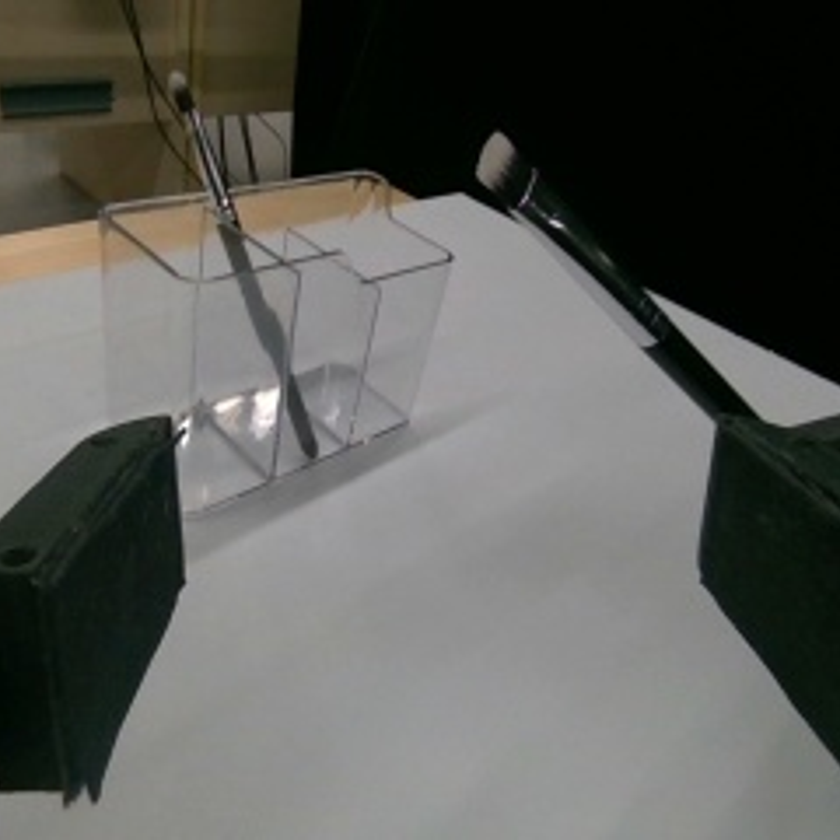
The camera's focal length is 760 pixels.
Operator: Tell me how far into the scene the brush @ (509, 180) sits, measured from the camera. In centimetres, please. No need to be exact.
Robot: It's about 12 cm away.
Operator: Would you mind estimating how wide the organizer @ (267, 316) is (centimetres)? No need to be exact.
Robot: Something like 13 cm.
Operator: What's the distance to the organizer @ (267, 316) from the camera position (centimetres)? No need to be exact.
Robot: 25 cm.
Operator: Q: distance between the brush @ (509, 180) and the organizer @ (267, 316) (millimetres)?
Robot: I'd say 147 mm.
